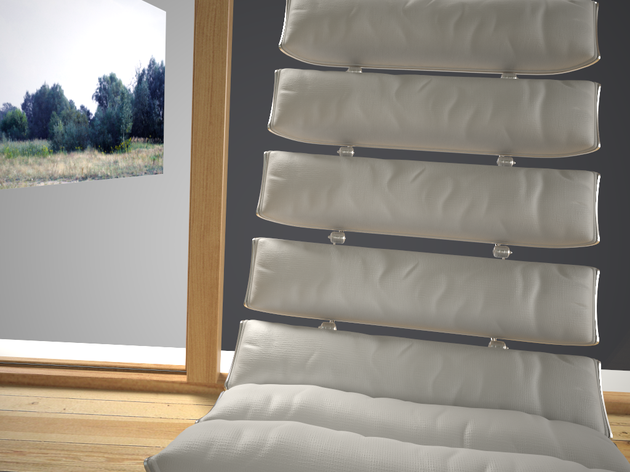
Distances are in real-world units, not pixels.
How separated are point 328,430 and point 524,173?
1.72ft

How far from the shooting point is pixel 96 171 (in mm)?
22592

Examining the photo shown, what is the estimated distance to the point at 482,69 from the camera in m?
1.00

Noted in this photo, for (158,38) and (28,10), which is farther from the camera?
(158,38)

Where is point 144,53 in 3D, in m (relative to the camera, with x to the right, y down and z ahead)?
(-7.90, -7.69, 25.24)

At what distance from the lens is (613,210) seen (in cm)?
143

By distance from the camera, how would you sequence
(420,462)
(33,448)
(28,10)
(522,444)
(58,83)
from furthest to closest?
(58,83), (28,10), (33,448), (522,444), (420,462)

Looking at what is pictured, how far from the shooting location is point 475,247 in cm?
144

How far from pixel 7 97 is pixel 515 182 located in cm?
2016

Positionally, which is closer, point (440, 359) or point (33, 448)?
point (440, 359)

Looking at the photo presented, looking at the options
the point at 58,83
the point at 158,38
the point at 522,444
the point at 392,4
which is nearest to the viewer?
the point at 522,444

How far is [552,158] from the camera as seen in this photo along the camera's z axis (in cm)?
141

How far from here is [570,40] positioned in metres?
0.93

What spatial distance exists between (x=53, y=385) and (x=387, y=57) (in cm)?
120

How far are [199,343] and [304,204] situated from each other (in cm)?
69

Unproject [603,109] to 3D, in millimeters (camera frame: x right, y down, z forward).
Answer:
(736, -280, 1389)

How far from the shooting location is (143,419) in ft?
4.32

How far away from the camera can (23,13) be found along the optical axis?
59.3 feet

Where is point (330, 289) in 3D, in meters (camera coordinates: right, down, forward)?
(0.03, 0.11, 0.87)

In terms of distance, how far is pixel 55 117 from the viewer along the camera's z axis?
65.6 feet

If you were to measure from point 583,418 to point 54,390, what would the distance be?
1.26 meters

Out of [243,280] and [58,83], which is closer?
[243,280]

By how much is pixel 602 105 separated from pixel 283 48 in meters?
0.87
